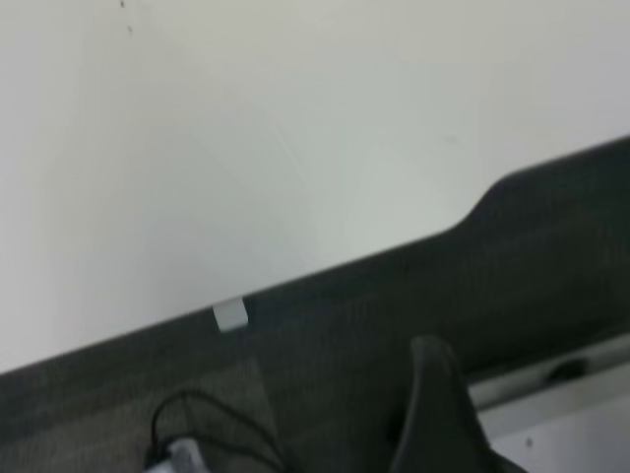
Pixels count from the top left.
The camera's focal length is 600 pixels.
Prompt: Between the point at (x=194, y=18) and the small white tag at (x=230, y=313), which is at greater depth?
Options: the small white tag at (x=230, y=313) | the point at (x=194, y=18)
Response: the small white tag at (x=230, y=313)

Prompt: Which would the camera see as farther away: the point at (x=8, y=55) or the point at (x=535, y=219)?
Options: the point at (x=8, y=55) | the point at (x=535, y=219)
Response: the point at (x=535, y=219)

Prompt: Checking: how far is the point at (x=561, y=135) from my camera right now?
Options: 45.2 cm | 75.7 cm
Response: 45.2 cm

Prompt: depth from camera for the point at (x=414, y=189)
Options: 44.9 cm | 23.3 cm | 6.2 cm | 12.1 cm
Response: 44.9 cm

